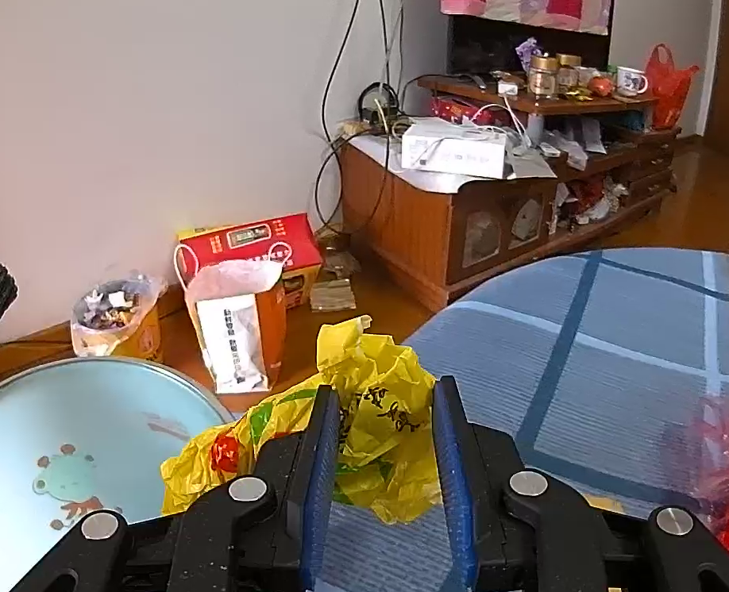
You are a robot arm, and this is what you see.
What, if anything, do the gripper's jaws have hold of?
A crumpled yellow plastic bag
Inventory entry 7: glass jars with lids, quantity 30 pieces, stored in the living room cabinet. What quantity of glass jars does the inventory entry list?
30 pieces
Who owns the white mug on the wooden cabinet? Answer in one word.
Unknown
Is the camera closer to the blue checked tablecloth seen at (x=585, y=324) than to the spot at pixel (x=379, y=203)? True or false?
true
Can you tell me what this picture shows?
A black gripper with blue-lined jaws works in a home room with a blue checked surface, a round light-blue surface with a cartoon animal, bags and boxes on the floor, and a cluttered wooden cabinet.
